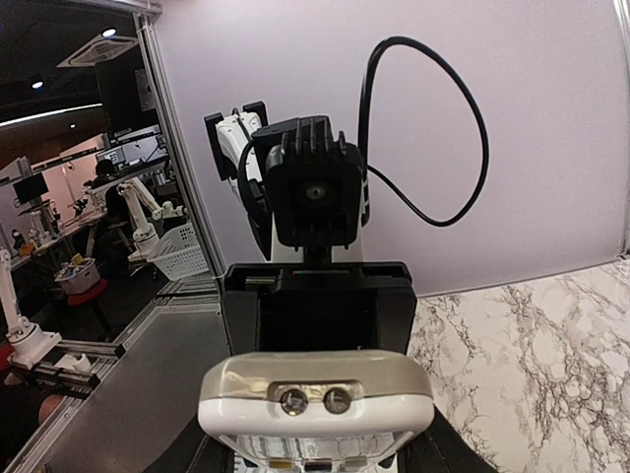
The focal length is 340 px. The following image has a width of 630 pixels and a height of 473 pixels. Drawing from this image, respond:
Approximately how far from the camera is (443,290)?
0.705 meters

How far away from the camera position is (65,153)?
3.420 metres

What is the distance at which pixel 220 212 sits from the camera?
75.5 cm

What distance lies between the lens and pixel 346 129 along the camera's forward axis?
0.623 metres

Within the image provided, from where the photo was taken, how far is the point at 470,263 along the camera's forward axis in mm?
677

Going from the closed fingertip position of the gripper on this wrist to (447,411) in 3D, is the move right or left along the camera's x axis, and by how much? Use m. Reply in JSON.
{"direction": "right", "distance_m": 0.188}

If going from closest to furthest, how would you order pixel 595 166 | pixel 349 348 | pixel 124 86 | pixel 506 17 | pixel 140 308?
pixel 349 348 → pixel 506 17 → pixel 595 166 → pixel 124 86 → pixel 140 308

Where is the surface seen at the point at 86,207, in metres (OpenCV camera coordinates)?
(-2.427, -0.292, 3.176)

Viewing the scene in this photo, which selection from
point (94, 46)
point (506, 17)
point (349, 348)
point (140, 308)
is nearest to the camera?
point (349, 348)

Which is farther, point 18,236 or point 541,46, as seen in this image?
point 18,236

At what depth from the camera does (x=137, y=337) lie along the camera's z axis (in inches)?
29.60

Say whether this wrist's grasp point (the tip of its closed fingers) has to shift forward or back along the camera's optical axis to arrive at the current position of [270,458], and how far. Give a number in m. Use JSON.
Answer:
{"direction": "back", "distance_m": 0.018}

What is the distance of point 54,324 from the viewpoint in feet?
7.018

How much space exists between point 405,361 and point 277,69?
64.3 cm

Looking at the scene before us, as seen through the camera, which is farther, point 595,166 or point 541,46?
point 595,166

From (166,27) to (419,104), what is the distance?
21.98 inches

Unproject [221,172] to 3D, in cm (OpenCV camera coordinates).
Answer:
(-13.1, -9.4, 50.4)

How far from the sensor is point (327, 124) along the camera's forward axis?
127mm

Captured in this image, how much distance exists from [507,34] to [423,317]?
1.872ft

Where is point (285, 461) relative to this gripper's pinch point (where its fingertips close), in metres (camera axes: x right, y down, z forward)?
(-0.008, 0.011, -0.015)

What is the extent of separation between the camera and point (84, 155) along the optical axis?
324.1 cm

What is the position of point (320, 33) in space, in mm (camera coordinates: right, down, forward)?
(25, -373, 559)

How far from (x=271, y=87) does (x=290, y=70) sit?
0.169 feet

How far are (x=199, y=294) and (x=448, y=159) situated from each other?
716 mm

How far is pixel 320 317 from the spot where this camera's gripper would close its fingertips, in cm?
7.8

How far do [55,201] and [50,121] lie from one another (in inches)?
58.86
